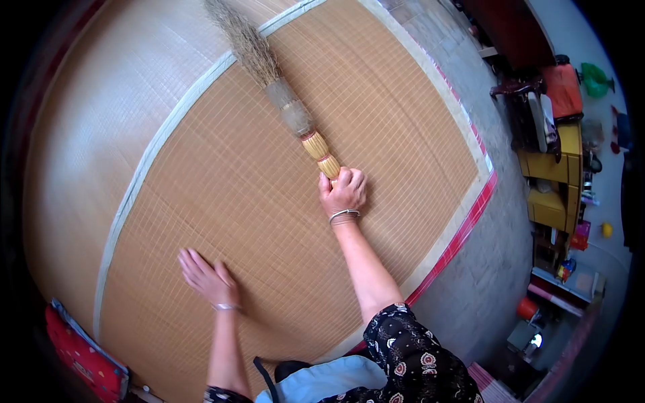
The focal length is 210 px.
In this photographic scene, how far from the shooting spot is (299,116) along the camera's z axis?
13.09 inches

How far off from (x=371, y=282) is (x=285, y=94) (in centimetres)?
35.7

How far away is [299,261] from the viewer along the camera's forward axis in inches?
17.34

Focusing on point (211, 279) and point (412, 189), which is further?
point (412, 189)

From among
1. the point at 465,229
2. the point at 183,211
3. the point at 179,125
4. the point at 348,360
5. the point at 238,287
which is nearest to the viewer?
the point at 179,125

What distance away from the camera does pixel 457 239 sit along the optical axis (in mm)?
578

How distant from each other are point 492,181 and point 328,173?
650 millimetres

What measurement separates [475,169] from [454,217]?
176mm

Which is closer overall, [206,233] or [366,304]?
[366,304]

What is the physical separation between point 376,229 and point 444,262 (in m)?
0.327

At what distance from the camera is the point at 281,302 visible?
0.449 m

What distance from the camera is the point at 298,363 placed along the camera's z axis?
519mm

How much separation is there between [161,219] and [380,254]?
0.521m

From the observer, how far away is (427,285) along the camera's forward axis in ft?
1.940

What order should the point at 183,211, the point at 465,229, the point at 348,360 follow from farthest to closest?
the point at 465,229 → the point at 348,360 → the point at 183,211

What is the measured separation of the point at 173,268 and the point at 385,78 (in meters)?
0.657

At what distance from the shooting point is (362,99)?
40.3 cm

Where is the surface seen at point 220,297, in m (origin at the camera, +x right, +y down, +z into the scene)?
(-0.215, 0.205, 0.366)

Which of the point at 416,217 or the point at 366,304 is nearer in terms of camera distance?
the point at 366,304

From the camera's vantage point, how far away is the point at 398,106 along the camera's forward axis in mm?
433

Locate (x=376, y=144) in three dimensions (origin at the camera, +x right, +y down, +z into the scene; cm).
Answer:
(11.9, -12.2, 43.2)

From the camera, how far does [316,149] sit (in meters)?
0.378

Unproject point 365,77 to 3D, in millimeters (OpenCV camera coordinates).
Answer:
(97, -273, 396)
